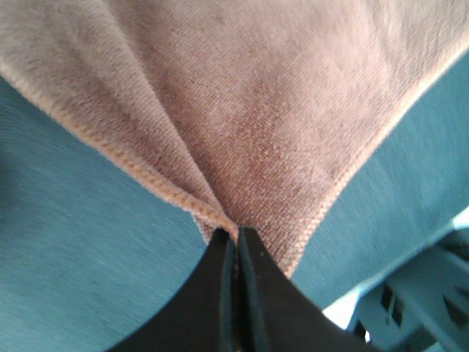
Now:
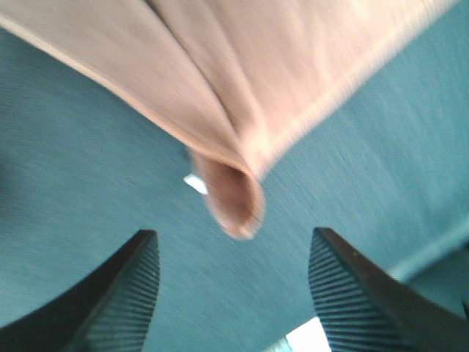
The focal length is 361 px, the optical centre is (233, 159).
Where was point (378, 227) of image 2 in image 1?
[374, 227]
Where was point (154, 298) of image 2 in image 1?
on the gripper
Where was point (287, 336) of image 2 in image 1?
hidden
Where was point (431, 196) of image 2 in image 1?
[424, 195]
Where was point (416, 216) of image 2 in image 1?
[409, 215]
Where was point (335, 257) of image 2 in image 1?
on the gripper
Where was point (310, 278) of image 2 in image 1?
on the gripper
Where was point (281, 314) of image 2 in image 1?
hidden
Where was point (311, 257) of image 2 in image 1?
on the gripper
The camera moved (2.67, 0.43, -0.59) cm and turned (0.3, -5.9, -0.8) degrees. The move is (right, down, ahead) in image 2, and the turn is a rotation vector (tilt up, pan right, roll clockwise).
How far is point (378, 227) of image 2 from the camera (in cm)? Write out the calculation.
In image 1: (374, 227)
Lens distortion: small
With the camera's turn undone = (374, 227) rotated by (-0.3, 5.9, 0.8) degrees = (418, 235)
Shift in x = 418 - 378 = 40 px
Pixels from centre = 418 - 233 = 185 px
Depth = (focal length × move right - pixels from centre × move ahead) / shift = (361 × 2.67 - 185 × (-0.59)) / 40 = (963.87 - (-109.15)) / 40 = 1073.02 / 40 = 26.8 cm
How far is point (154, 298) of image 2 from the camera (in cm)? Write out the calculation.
In image 1: it moves with the camera, so can't triangulate
Depth by eye ≈ 11.4 cm
